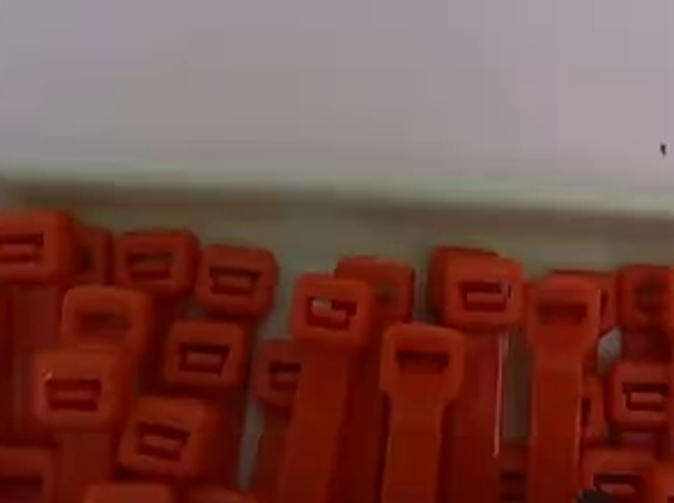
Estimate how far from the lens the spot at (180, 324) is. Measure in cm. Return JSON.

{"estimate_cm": 11.0}

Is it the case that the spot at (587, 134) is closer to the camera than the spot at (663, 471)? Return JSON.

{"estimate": false}

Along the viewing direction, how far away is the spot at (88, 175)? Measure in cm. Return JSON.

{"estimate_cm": 11.4}

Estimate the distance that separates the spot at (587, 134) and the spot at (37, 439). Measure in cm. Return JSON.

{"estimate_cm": 7.9}

